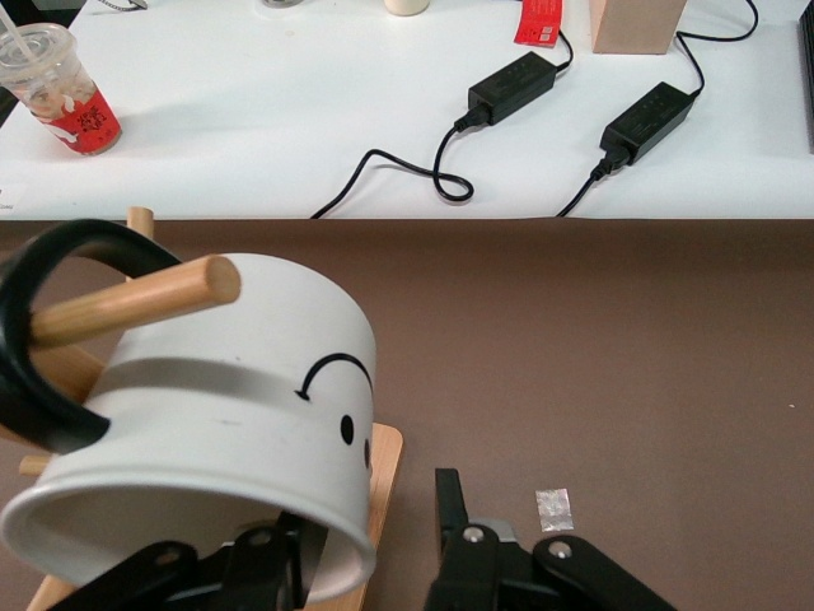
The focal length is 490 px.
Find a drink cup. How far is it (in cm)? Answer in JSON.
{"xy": [57, 87], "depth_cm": 53.6}
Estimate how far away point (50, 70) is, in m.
0.52
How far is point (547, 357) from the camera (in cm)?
43.5
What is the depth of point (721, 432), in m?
0.39
